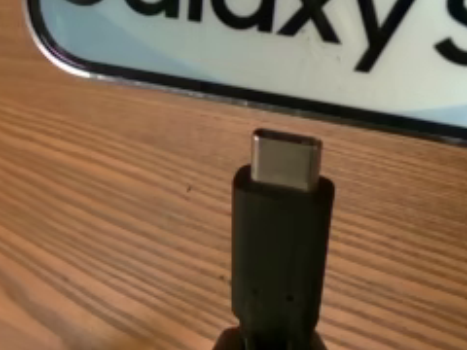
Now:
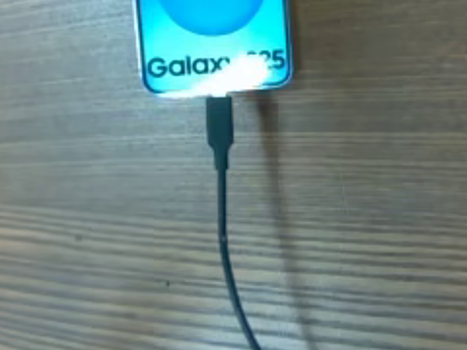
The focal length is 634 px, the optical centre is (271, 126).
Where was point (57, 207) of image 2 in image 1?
[175, 152]
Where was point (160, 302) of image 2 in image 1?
hidden
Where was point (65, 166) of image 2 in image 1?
[194, 114]
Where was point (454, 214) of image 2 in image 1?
out of view
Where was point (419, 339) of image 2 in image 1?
out of view
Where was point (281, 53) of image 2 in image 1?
moved
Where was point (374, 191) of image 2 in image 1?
out of view
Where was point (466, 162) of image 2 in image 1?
out of view
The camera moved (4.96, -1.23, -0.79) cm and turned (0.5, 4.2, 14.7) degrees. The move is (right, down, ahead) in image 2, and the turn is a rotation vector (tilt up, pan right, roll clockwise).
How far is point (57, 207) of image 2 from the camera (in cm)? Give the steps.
In image 1: (175, 152)
Lens distortion: small
Corrected for the turn = (175, 152) rotated by (-0.5, -4.2, -14.7) degrees = (138, 188)
Parallax in x = 138 - 57 = 81 px
Pixels from centre = 138 - 271 = -133 px
Depth = (focal length * move right - pixels from centre * move ahead) / parallax = (634 * 4.96 - (-133) * (-0.79)) / 81 = (3144.64 - 105.07) / 81 = 3039.57 / 81 = 37.5 cm
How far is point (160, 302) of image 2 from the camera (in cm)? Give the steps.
In image 1: hidden, so can't triangulate
Estimated depth ~ 34.6 cm
